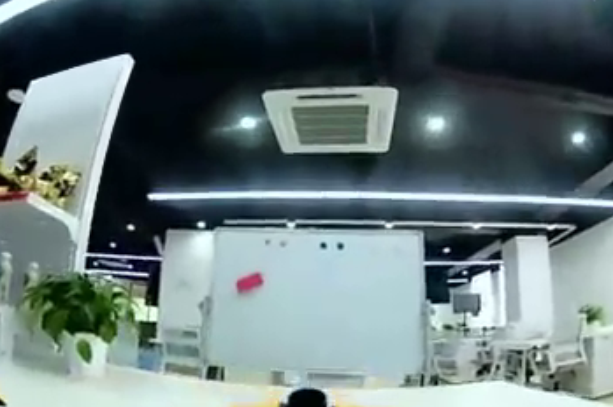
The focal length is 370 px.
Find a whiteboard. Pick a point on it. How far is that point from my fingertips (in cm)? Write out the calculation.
Where the fingertips would meet: at (344, 376), depth ≈ 12.8 cm
Whiteboard: at (338, 304), depth ≈ 145.7 cm
Ahead = object depth - fingertip depth = 145.7 - 12.8 = 132.9 cm
Right of the fingertips ≈ 8.7 cm
Down from the fingertips ≈ 26.0 cm
Distance = sqrt(ahead^2 + right^2 + down^2) = sqrt(132.9^2 + 8.7^2 + 26.0^2) = 135.7 cm
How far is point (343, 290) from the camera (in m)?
1.469
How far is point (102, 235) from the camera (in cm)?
543.2
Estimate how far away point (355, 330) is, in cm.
142.5
